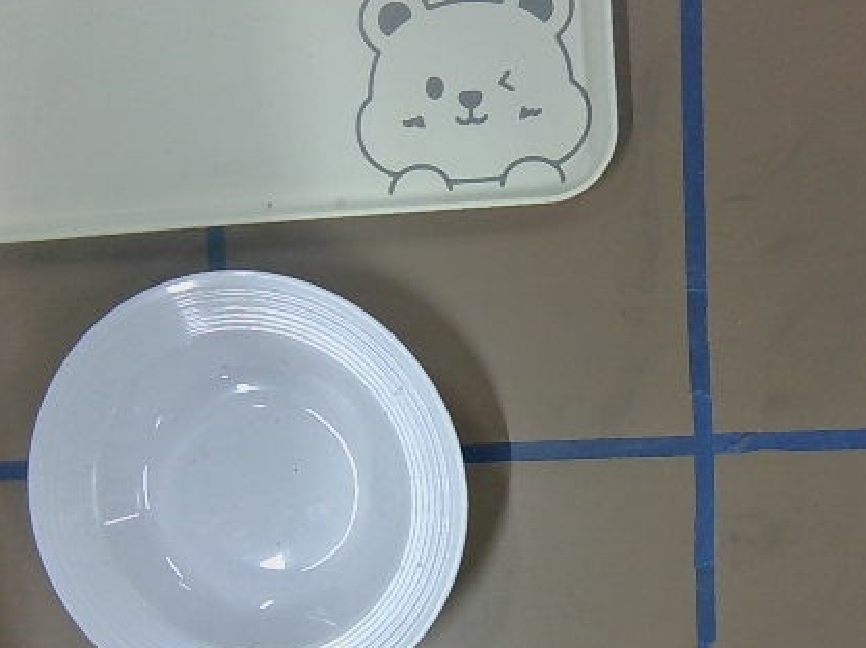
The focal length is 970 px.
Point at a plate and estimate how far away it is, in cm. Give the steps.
Pixel: (248, 480)
Edges: (30, 494), (466, 494)
Apparent span = 466 − 30 = 436 px
Actual span ≈ 22.3 cm
Distance from the camera = focal length × actual span ÷ apparent span = 970 × 22.3 ÷ 436 = 49.6 cm
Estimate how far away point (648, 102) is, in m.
0.470
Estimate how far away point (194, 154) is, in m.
0.491
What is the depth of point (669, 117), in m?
0.470
